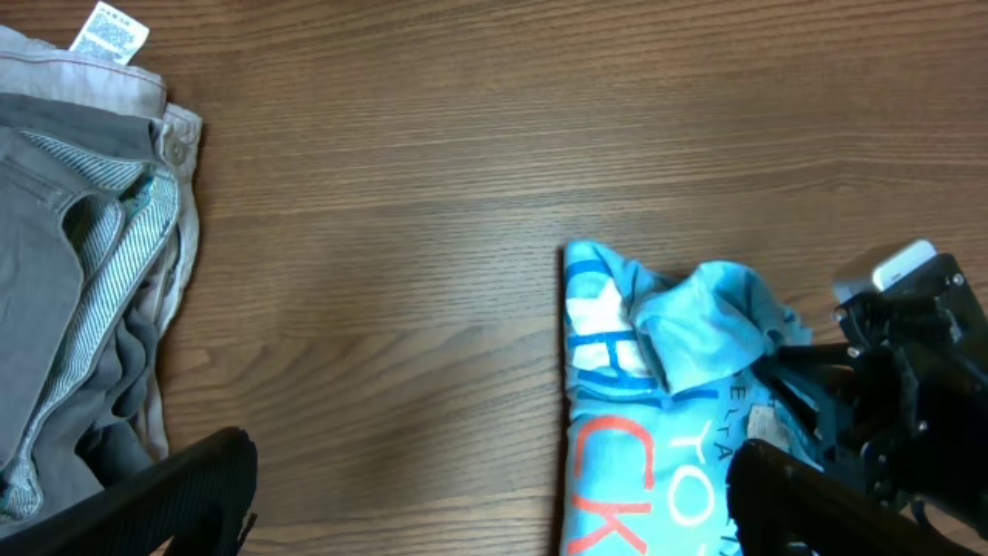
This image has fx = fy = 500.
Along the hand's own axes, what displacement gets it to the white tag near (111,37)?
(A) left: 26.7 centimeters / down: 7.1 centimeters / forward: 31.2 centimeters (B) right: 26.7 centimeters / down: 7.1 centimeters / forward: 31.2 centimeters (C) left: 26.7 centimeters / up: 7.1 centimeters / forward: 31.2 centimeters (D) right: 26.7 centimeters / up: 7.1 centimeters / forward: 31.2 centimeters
(C) left: 26.7 centimeters / up: 7.1 centimeters / forward: 31.2 centimeters
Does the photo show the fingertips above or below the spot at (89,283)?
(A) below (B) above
(A) below
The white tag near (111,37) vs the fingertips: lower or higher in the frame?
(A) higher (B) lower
(A) higher
